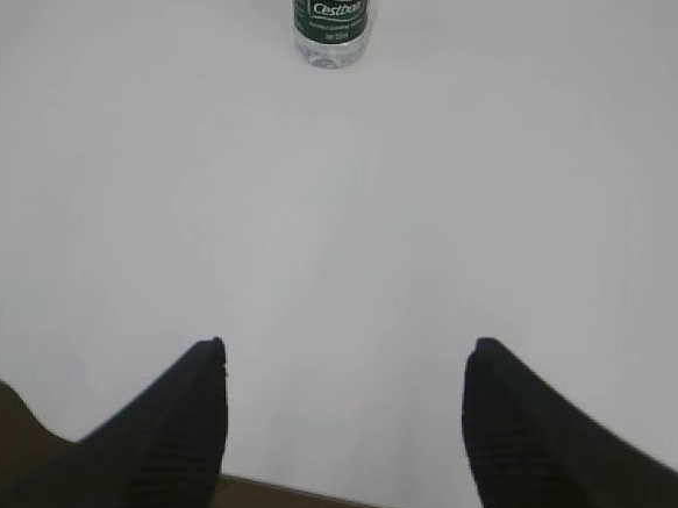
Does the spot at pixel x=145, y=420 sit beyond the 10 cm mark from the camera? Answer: No
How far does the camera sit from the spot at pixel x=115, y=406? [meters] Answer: About 0.319 m
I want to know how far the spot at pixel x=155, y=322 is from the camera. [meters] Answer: About 0.343 m
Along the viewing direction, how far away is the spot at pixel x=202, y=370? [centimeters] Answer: About 10.2 cm
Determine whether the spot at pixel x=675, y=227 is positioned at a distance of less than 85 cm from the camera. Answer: Yes
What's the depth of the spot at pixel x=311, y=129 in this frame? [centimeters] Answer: About 42.0 cm
